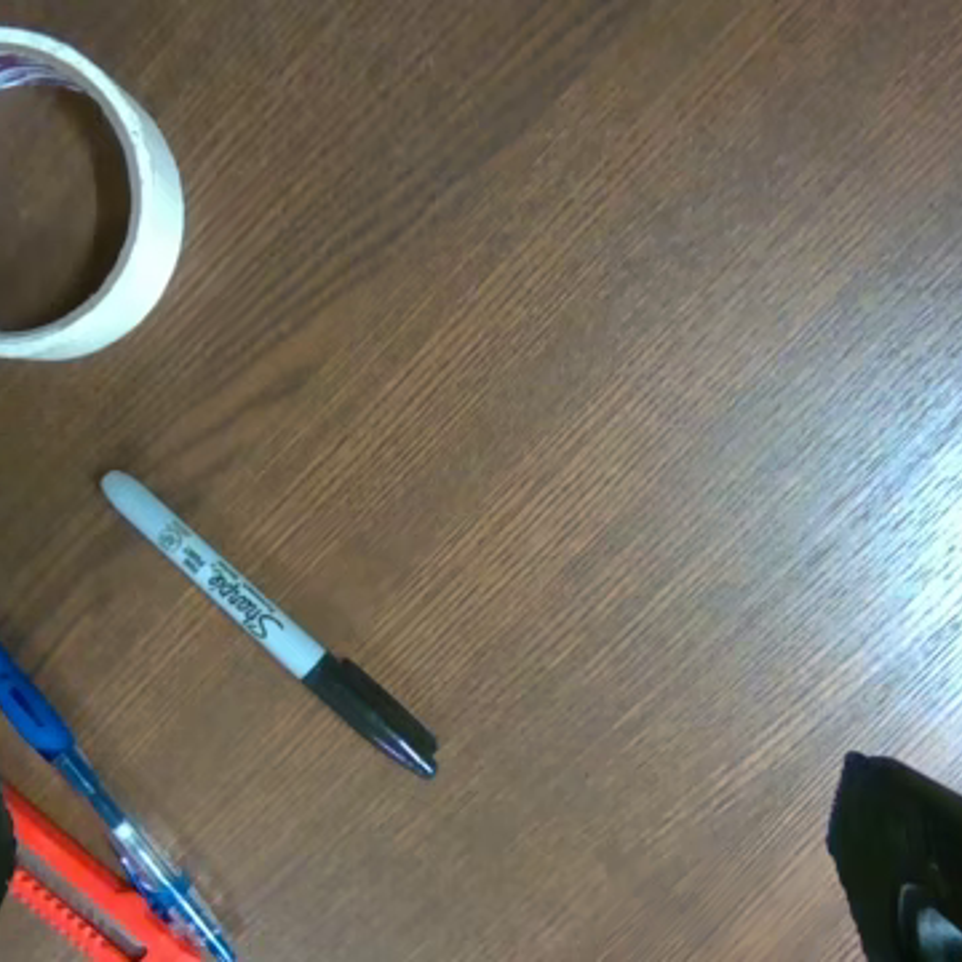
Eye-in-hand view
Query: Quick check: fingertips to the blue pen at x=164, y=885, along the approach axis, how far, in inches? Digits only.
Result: 5.0
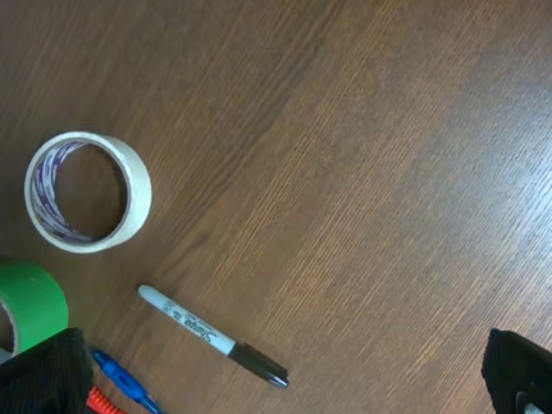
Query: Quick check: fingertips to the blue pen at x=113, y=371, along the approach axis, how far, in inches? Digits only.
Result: 6.7
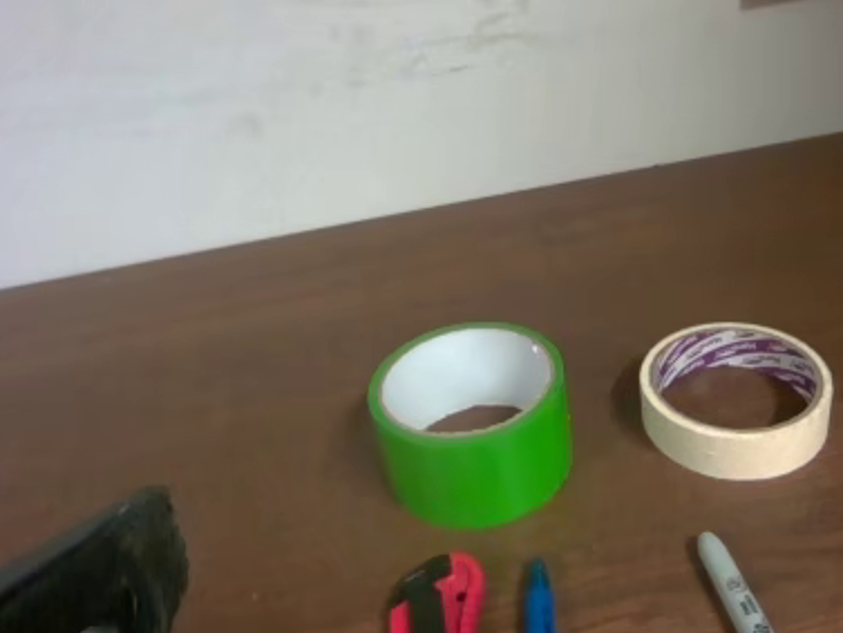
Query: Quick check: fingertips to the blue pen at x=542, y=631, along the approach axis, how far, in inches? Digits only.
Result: 4.4
